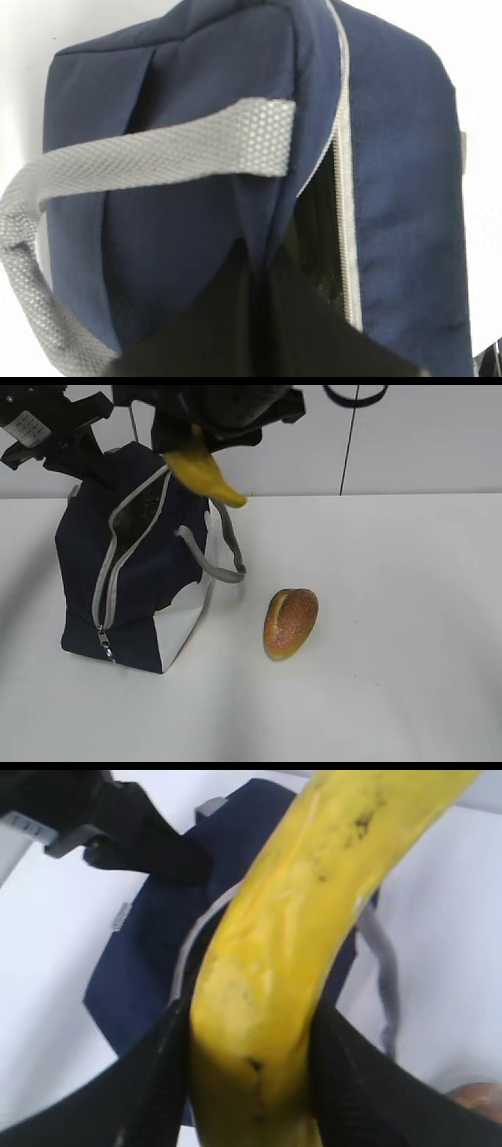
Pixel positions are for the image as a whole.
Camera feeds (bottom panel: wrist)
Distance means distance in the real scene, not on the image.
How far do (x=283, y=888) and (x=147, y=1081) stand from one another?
54mm

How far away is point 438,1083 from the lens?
356mm

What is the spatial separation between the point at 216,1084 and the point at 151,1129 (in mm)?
31

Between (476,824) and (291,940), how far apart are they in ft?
1.450

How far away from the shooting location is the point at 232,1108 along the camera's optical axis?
10.2 centimetres

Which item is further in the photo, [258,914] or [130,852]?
[130,852]

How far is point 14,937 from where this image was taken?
1.907 feet

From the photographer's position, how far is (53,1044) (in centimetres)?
49.5

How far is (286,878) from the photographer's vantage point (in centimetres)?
9.8

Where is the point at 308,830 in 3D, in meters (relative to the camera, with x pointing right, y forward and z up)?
(0.014, 0.099, 0.029)

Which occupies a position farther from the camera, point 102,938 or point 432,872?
point 102,938

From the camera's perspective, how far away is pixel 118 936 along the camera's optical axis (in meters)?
0.260

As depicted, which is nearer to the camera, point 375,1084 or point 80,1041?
point 375,1084

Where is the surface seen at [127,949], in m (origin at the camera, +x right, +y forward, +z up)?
(-0.084, 0.257, -0.004)

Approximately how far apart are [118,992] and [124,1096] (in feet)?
0.652

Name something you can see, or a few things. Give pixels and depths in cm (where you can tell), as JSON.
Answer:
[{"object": "banana", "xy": [290, 966], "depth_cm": 9.7}, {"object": "lunch bag", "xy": [148, 959]}]

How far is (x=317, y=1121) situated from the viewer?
0.107 m

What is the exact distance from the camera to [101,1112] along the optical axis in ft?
0.212
